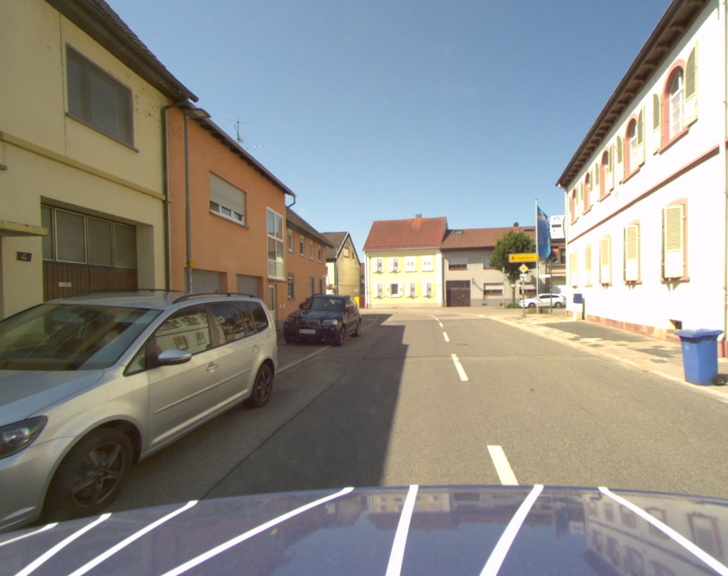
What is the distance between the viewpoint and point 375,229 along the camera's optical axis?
49736mm

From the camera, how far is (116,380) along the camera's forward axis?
10.7ft

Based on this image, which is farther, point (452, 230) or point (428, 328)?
point (452, 230)

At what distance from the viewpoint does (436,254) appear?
144 feet

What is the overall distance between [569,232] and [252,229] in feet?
58.2

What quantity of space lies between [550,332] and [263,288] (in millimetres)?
12029

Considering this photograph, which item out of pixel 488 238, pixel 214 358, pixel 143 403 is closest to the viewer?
pixel 143 403

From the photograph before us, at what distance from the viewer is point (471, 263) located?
139 feet

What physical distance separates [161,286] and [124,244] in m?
1.25

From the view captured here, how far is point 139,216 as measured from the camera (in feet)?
30.6

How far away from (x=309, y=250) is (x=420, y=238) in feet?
77.0

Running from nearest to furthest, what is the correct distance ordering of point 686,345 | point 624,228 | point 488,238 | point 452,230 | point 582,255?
point 686,345
point 624,228
point 582,255
point 488,238
point 452,230

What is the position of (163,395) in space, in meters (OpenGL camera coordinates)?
(-1.78, -0.99, -3.62)

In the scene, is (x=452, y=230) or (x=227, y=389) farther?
(x=452, y=230)

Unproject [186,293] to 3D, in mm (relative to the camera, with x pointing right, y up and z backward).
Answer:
(-4918, -181, -11344)

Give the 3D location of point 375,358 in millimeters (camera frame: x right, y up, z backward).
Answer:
(419, -1985, -10359)

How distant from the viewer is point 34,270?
22.9ft

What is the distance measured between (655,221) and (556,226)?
484 inches

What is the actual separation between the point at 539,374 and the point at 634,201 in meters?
8.33

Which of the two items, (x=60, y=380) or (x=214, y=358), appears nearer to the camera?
(x=60, y=380)

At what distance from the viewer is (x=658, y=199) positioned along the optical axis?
9.67m

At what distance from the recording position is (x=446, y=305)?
43225 mm

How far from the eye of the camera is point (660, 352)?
28.0 ft
